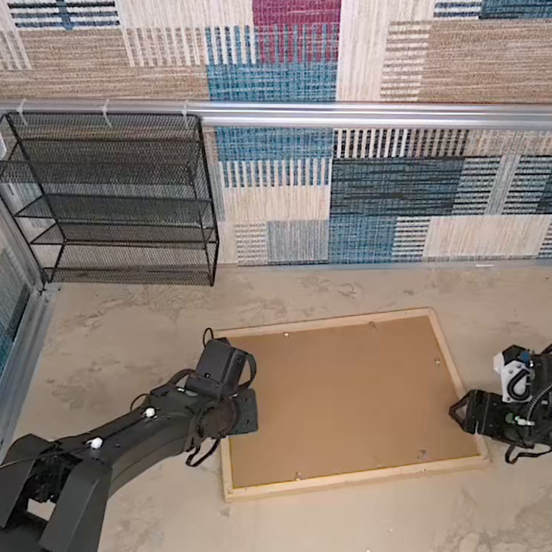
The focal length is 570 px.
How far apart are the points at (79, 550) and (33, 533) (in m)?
0.042
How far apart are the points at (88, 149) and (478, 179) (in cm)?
74.3
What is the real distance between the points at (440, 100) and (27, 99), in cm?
69.5
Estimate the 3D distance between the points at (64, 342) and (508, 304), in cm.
89.5
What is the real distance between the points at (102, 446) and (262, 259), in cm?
78.0
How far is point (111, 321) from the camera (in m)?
1.156
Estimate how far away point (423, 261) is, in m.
1.277
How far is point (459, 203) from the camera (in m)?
1.167
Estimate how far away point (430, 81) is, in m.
0.959
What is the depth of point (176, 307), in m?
1.173
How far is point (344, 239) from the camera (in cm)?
122.8
